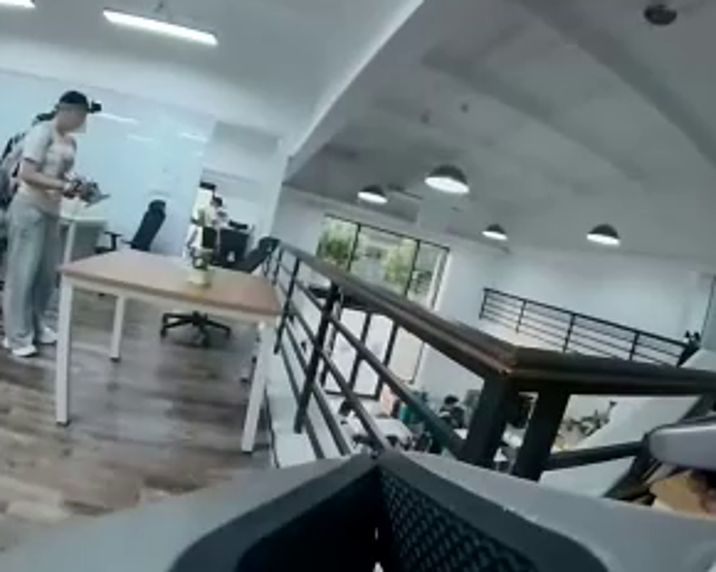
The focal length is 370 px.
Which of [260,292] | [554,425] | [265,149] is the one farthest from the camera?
[265,149]

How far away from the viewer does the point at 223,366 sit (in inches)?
109.61

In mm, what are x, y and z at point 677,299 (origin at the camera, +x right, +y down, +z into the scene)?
(5425, 301, 5134)

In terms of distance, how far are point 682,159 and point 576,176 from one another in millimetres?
1923

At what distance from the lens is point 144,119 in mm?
4188

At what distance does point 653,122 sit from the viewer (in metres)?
3.627

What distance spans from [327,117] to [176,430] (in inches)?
101.04

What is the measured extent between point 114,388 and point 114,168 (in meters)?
3.395

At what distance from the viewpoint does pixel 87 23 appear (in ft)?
12.093

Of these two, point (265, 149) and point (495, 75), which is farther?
point (265, 149)

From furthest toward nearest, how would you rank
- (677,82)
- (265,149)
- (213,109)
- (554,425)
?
(265,149)
(213,109)
(677,82)
(554,425)

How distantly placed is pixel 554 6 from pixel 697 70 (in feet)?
5.386

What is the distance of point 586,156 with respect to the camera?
505.9cm

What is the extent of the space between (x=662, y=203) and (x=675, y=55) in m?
3.840

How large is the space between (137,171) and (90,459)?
3.971m

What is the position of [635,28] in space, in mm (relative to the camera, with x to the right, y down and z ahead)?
(2478, -2303, 2402)

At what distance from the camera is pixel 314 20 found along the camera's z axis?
3730mm

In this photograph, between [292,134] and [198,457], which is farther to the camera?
[292,134]

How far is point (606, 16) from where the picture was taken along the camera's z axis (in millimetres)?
2413

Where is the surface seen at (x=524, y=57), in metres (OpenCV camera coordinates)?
(1.786, -2.466, 3.388)

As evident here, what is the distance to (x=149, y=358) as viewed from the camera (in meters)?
2.521

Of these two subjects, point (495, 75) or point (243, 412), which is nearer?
point (243, 412)

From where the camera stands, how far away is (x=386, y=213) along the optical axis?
24.668ft
